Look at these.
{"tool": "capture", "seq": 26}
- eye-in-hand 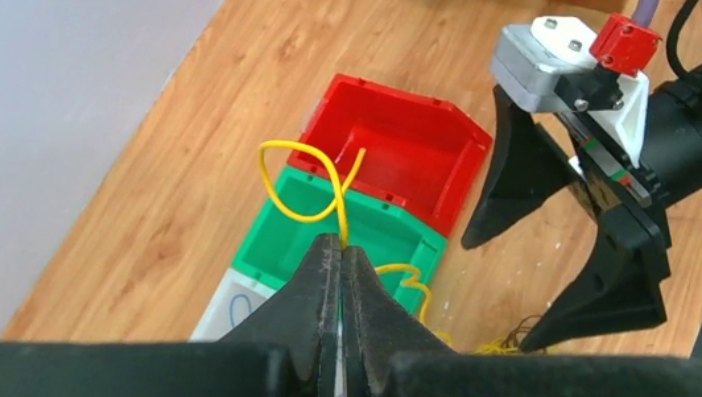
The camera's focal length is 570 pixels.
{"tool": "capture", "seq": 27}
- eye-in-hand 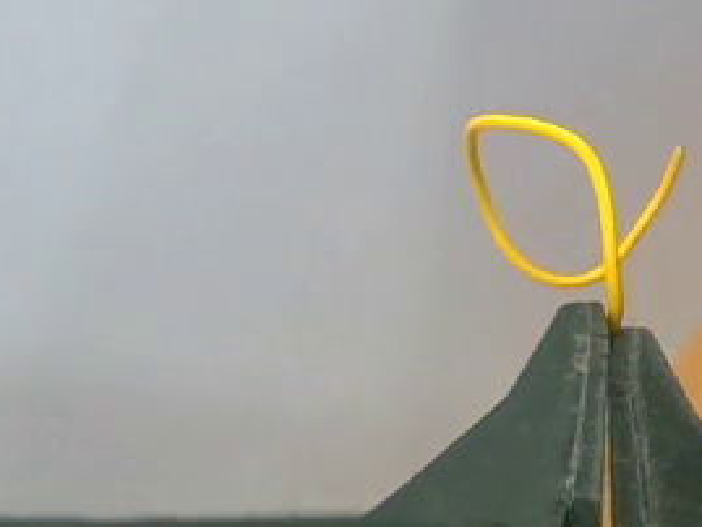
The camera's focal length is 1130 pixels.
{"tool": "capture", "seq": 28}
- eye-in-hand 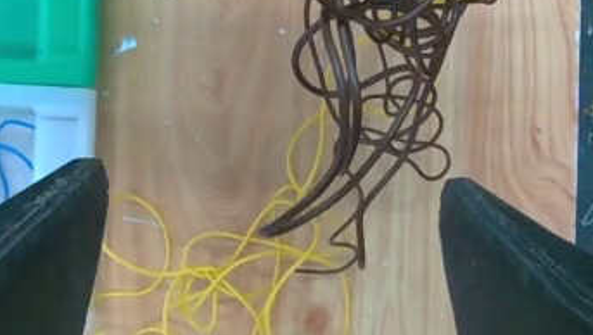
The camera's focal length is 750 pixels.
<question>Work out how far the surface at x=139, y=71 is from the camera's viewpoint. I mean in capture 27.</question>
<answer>713 millimetres</answer>
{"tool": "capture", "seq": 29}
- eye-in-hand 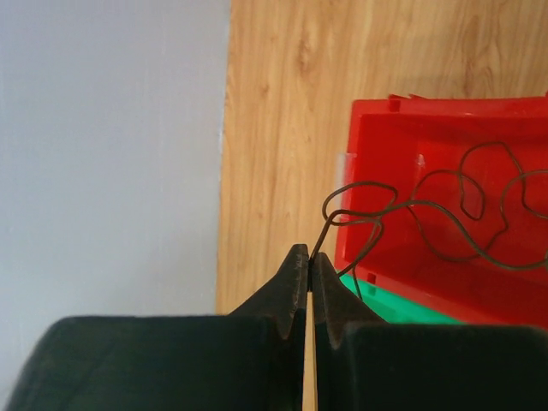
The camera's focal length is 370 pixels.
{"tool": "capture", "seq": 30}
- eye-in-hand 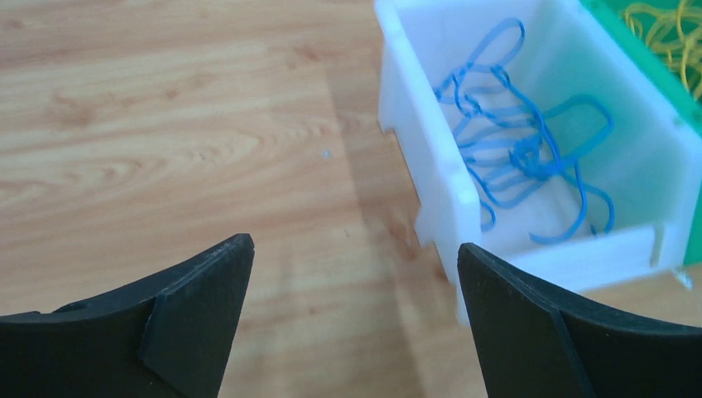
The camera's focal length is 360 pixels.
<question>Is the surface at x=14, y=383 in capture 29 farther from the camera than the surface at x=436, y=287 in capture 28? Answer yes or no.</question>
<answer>yes</answer>
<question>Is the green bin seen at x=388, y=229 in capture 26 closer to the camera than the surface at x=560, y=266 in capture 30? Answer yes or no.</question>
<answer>no</answer>
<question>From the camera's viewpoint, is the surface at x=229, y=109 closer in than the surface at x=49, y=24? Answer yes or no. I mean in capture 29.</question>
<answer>no</answer>
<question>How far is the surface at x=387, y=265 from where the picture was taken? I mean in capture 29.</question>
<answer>249 millimetres</answer>
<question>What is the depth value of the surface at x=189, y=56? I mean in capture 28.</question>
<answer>383 millimetres</answer>
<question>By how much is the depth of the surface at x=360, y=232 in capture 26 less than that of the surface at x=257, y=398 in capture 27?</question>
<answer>174 millimetres</answer>
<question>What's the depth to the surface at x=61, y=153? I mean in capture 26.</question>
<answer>704 millimetres</answer>
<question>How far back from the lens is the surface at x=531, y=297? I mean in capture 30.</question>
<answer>89 millimetres</answer>
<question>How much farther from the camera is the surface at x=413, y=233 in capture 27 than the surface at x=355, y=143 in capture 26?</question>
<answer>143 millimetres</answer>
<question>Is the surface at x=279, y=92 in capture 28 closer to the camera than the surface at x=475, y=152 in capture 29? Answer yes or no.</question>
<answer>no</answer>
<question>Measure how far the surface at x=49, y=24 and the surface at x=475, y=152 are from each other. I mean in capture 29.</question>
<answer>405 millimetres</answer>
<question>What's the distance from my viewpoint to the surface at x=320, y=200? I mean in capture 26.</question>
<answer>622 millimetres</answer>
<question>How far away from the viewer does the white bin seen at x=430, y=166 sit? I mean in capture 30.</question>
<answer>166 millimetres</answer>
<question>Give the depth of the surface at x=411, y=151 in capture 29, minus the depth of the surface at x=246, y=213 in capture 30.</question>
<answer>50 millimetres</answer>
